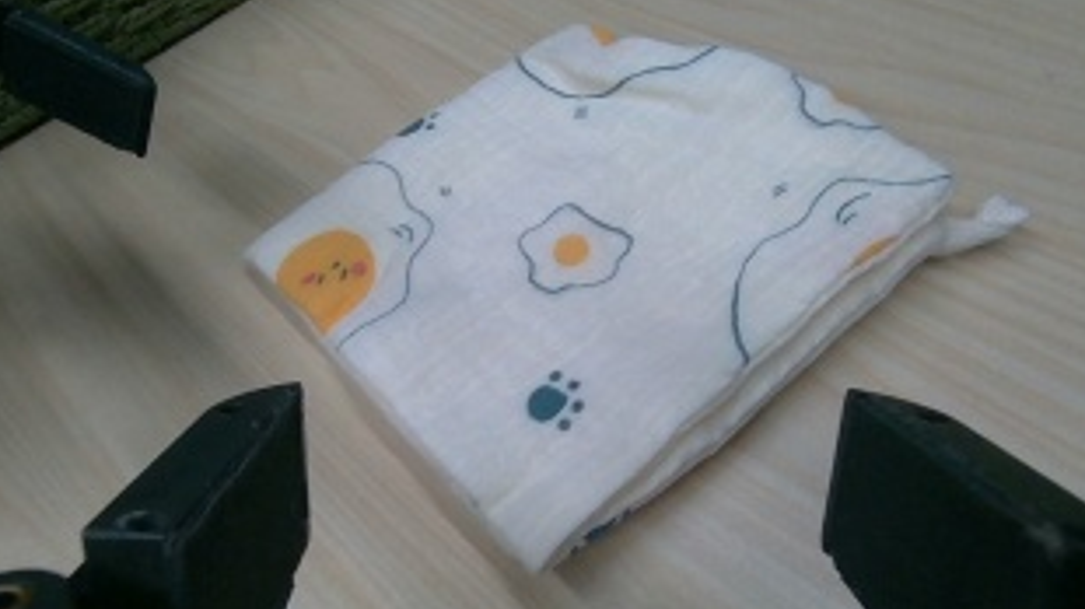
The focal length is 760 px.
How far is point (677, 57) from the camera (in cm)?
22.7
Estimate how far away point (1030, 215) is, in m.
0.21
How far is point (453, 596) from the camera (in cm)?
17.9
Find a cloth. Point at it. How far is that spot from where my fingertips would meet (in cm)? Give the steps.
Where the fingertips would meet: at (552, 418), depth ≈ 11.2 cm
Cloth: at (593, 257), depth ≈ 21.0 cm
Forward = object depth - fingertip depth = 21.0 - 11.2 = 9.8 cm
Right of the fingertips ≈ 1.9 cm
Down from the fingertips ≈ -3.9 cm
Distance = √(forward² + right² + down²) = √(9.8² + 1.9² + (-3.9)²) = 10.7 cm
